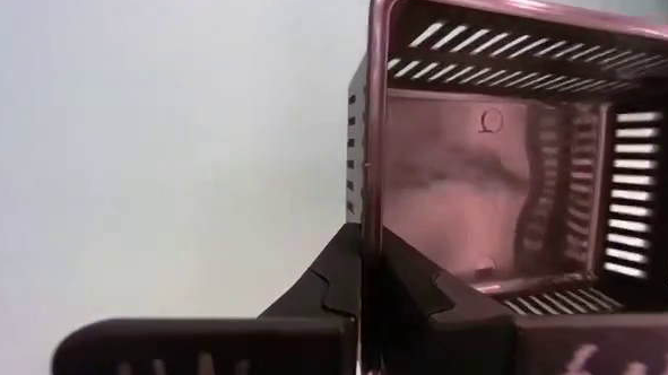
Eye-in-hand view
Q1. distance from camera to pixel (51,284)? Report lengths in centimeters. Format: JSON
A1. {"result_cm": 22.1}

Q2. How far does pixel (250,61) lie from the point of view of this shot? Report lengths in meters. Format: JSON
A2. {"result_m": 0.227}

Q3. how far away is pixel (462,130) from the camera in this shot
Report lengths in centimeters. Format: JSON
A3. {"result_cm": 16.6}

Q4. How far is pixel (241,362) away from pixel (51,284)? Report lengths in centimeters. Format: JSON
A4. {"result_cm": 24.8}

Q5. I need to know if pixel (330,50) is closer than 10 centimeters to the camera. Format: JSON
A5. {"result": false}

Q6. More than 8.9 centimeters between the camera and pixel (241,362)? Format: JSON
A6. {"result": false}

